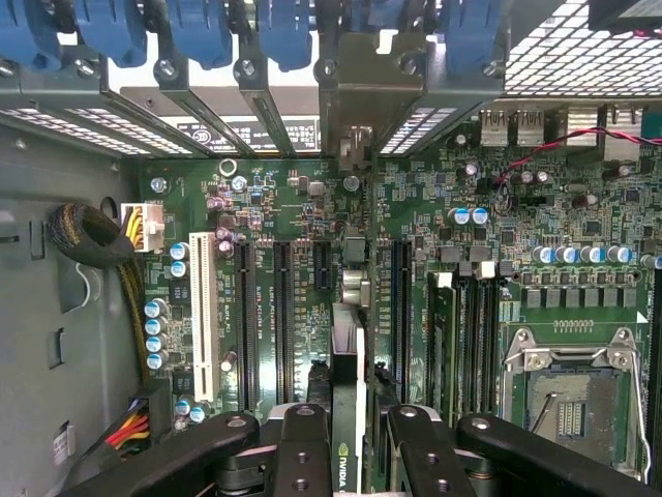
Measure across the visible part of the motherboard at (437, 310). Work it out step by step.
Real span ~ 26.4 cm
Endpoints: (164, 307), (653, 313)
Span in the image = sqrt((653 - 164)**2 + (313 - 307)**2) = 489 px
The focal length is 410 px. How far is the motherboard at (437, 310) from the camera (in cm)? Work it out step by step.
Distance from the camera = focal length * real span / span in the image = 410 * 26.4 / 489 = 22.1 cm
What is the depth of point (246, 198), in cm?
21.2
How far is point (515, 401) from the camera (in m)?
0.220
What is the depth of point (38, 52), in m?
0.092
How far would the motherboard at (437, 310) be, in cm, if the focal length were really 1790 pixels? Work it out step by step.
Distance from the camera = focal length * real span / span in the image = 1790 * 26.4 / 489 = 96.6 cm
